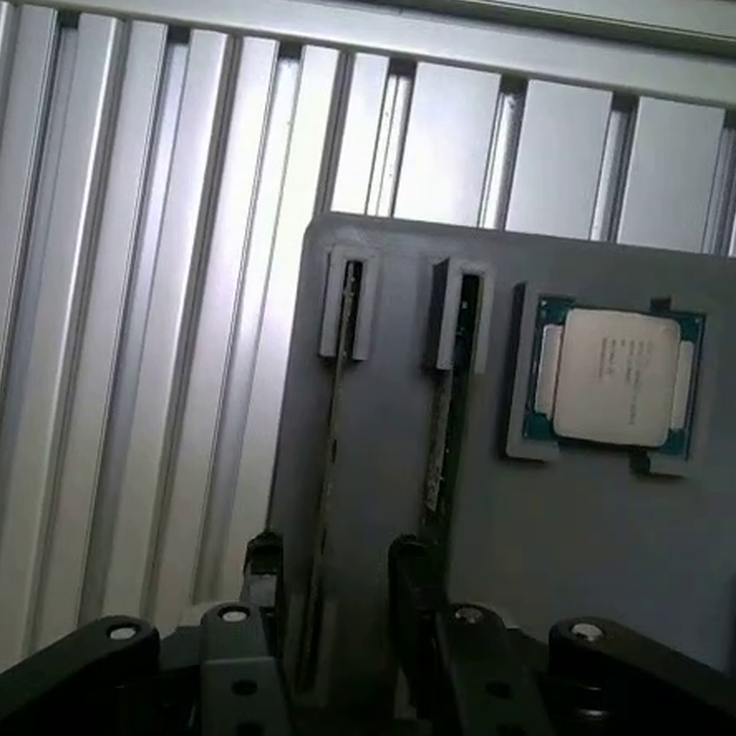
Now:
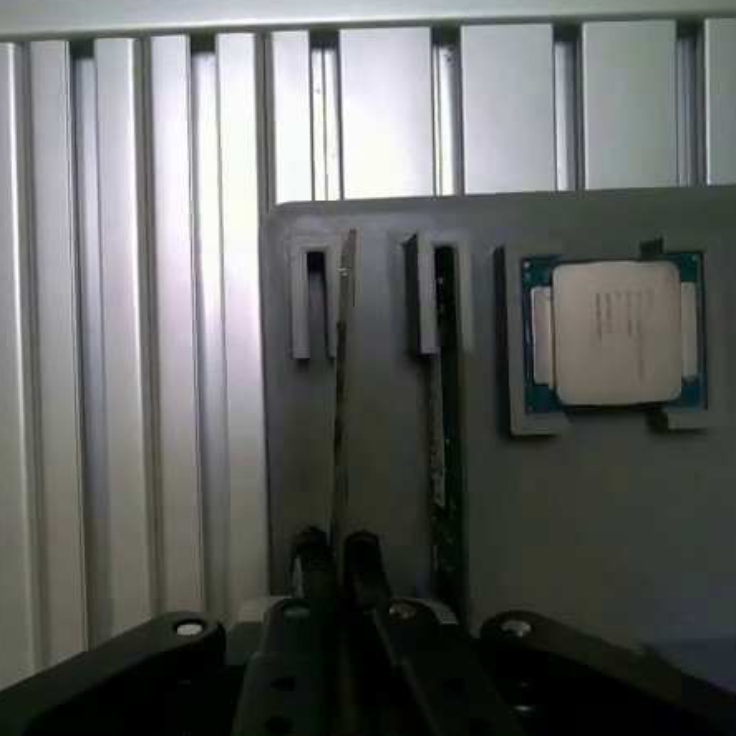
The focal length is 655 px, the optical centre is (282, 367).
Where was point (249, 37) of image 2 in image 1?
[334, 53]
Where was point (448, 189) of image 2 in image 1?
[490, 224]
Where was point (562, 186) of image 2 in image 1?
[593, 239]
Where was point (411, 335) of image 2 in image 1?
[429, 350]
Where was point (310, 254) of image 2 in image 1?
[350, 263]
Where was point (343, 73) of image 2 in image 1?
[414, 102]
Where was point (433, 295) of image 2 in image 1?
[455, 317]
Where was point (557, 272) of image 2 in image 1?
[571, 314]
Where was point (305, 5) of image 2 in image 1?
[391, 34]
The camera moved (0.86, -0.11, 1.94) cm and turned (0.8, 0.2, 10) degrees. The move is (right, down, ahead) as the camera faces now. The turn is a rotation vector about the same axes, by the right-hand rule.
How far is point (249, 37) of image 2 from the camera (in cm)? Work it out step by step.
Match in image 1: (334, 53)
Lens distortion: small
With the camera's turn undone = (334, 53) rotated by (-0.8, -0.2, -10) degrees = (277, 60)
Shift in x = 277 - 249 = 28 px
Pixels from centre = 277 - 282 = -5 px
Depth = (focal length * move right - pixels from centre * move ahead) / shift = (655 * 0.86 - (-5) * 1.94) / 28 = (563.3 - (-9.7)) / 28 = 573 / 28 = 20.5 cm
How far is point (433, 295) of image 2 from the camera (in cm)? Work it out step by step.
Match in image 1: (455, 317)
Lens distortion: small
With the camera's turn undone = (455, 317) rotated by (-0.8, -0.2, -10) degrees = (442, 297)
Shift in x = 442 - 433 = 9 px, too small to triangulate
Estimated depth: about 18.2 cm
